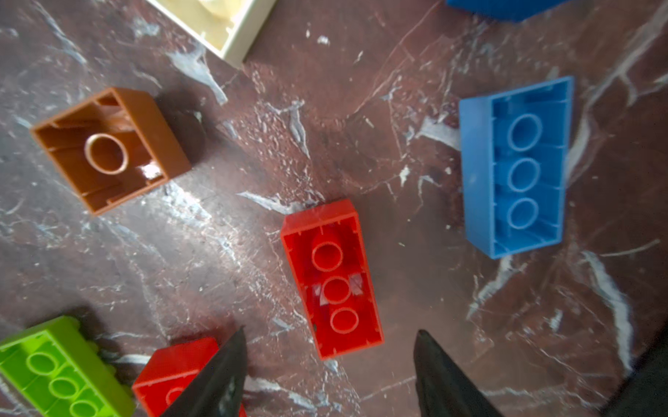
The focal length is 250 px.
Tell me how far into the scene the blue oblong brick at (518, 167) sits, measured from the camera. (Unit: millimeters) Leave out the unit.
106
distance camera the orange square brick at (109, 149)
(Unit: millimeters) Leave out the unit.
89
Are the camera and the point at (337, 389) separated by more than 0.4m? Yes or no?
No.
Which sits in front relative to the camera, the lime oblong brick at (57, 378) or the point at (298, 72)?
point at (298, 72)
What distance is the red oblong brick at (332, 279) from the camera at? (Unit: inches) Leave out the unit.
4.3
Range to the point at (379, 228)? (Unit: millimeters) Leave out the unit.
129
